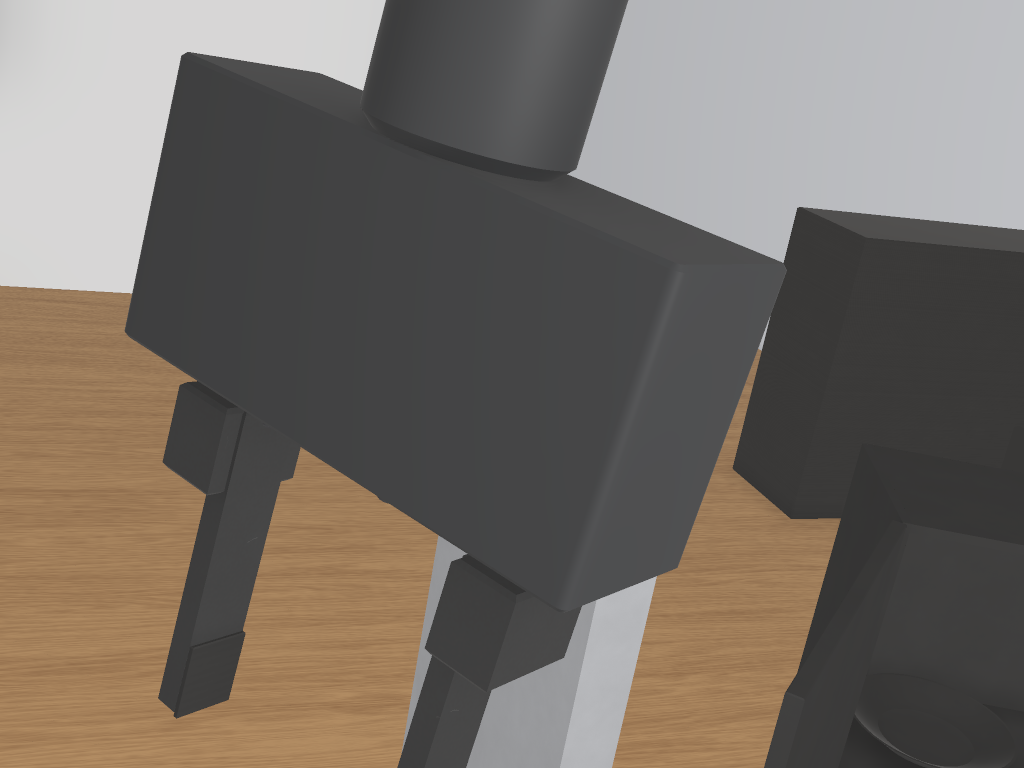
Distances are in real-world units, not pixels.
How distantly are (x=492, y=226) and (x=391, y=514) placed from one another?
2.784 metres

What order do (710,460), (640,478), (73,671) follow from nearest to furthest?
1. (640,478)
2. (710,460)
3. (73,671)

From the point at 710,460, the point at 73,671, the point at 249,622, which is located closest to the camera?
the point at 710,460

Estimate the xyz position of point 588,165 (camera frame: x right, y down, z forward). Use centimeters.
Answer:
(32.2, -91.8, 539.6)

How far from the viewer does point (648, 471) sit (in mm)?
222

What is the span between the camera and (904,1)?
424.2 cm

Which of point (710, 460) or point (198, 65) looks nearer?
point (710, 460)

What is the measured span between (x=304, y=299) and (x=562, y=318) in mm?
61

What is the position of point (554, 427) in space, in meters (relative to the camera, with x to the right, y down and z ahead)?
(0.007, 0.007, 0.217)

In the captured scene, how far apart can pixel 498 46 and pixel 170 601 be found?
7.787 ft

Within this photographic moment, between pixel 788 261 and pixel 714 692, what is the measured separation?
133.7cm

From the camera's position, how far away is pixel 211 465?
0.282 meters

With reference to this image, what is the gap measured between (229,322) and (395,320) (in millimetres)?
45

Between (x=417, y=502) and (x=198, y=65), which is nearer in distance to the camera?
(x=417, y=502)

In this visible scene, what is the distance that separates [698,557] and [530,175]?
9.419ft

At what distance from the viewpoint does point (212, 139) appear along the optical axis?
26.2cm

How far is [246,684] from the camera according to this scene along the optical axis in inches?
88.33

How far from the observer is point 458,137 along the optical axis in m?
0.228

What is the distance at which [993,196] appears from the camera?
4077mm

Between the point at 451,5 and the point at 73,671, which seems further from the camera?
the point at 73,671

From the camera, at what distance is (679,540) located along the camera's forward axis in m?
0.246

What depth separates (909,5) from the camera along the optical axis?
4230mm

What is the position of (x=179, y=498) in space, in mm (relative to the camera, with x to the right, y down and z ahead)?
(-742, 255, 2865)
